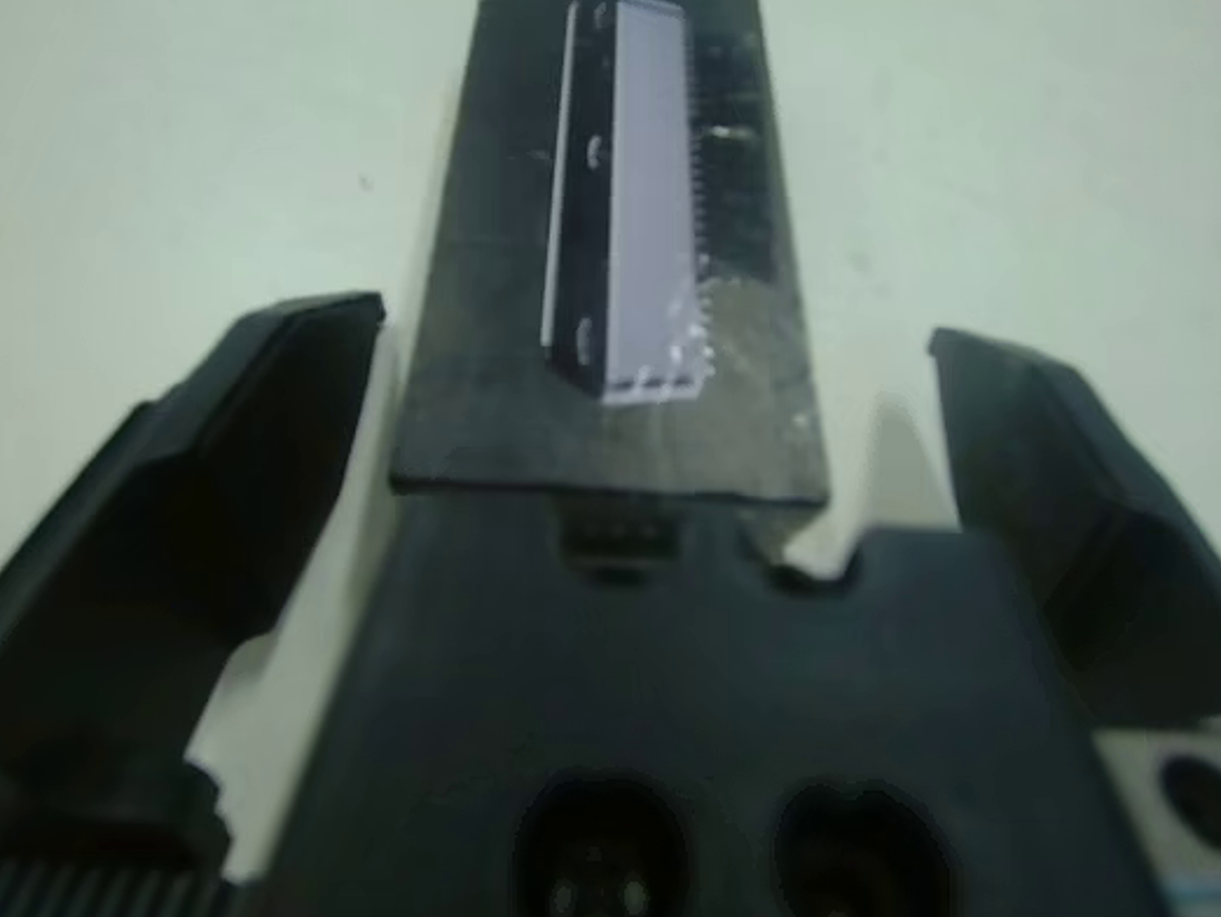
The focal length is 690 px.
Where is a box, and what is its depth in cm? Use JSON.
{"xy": [614, 347], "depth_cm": 9.5}
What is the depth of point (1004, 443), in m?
0.09
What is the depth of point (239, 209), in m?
0.12
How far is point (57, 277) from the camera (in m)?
0.11
